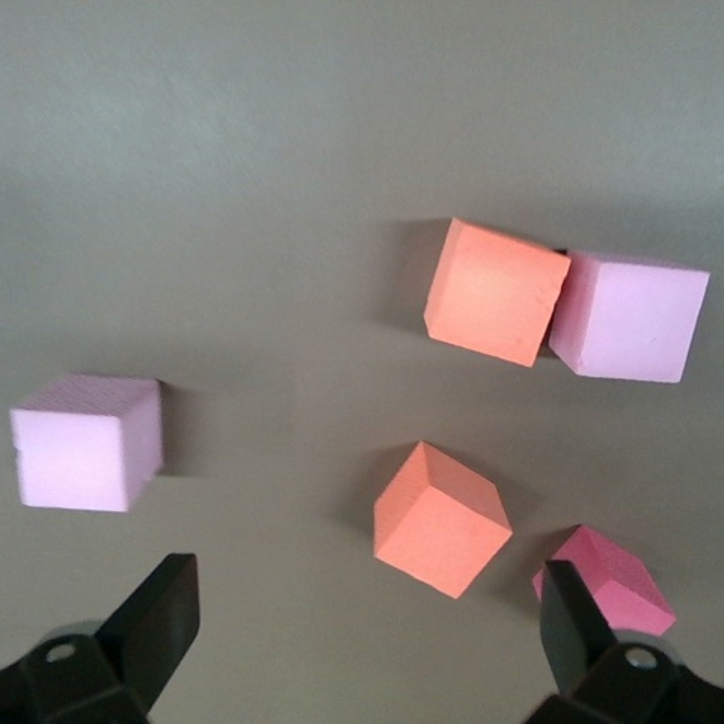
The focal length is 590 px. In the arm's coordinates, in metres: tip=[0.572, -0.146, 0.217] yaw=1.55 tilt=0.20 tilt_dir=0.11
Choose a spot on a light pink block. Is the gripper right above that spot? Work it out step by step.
Light pink block: pixel (86, 430)
Where the gripper would land: (381, 364)
Gap right in the picture ≈ -0.165 m
Gap up in the picture ≈ -0.017 m
Picture right, in the arm's axes = (cos(yaw), sin(yaw)) = (cos(1.55), sin(1.55)) = (0.021, 1.000)
Picture up, in the arm's axes = (-sin(yaw), cos(yaw)) = (-1.000, 0.021)
Move = gap right × picture right + gap up × picture up = -0.165 × (0.021, 1.000) + (-0.017) × (-1.000, 0.021) = (0.014, -0.165) m
New position = tip + move = (0.572, -0.146) + (0.014, -0.165) = (0.586, -0.311) m
Distance to move = √(0.014² + (-0.165)²) = 0.166 m
Lined up (within 0.02 m)? 0.166 ≥ 0.02, so no
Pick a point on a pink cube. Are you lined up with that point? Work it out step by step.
Pink cube: pixel (622, 587)
Where the gripper would land: (381, 364)
Gap right in the picture ≈ 0.150 m
Gap up in the picture ≈ -0.137 m
Picture right, in the arm's axes = (cos(yaw), sin(yaw)) = (cos(1.55), sin(1.55)) = (0.021, 1.000)
Picture up, in the arm's axes = (-sin(yaw), cos(yaw)) = (-1.000, 0.021)
Move = gap right × picture right + gap up × picture up = 0.150 × (0.021, 1.000) + (-0.137) × (-1.000, 0.021) = (0.140, 0.147) m
New position = tip + move = (0.572, -0.146) + (0.140, 0.147) = (0.712, 0.001) m
Distance to move = √(0.140² + 0.147²) = 0.203 m
Lined up (within 0.02 m)? 0.203 ≥ 0.02, so no
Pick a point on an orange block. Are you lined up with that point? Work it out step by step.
Orange block: pixel (441, 519)
Where the gripper would land: (381, 364)
Gap right in the picture ≈ 0.034 m
Gap up in the picture ≈ -0.082 m
Picture right, in the arm's axes = (cos(yaw), sin(yaw)) = (cos(1.55), sin(1.55)) = (0.021, 1.000)
Picture up, in the arm's axes = (-sin(yaw), cos(yaw)) = (-1.000, 0.021)
Move = gap right × picture right + gap up × picture up = 0.034 × (0.021, 1.000) + (-0.082) × (-1.000, 0.021) = (0.083, 0.032) m
New position = tip + move = (0.572, -0.146) + (0.083, 0.032) = (0.655, -0.114) m
Distance to move = √(0.083² + 0.032²) = 0.089 m
Lined up (within 0.02 m)? 0.089 ≥ 0.02, so no
